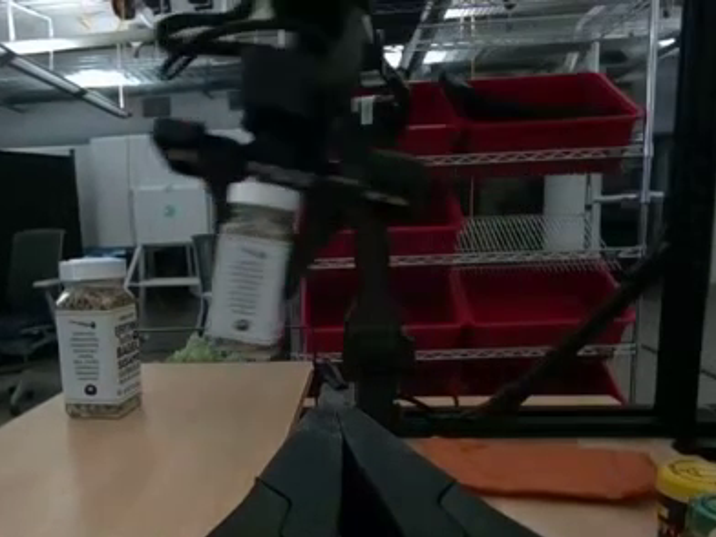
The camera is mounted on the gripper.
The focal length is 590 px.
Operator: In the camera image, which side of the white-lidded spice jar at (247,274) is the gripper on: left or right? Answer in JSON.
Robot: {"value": "right"}
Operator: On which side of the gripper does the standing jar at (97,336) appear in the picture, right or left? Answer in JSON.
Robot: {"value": "left"}
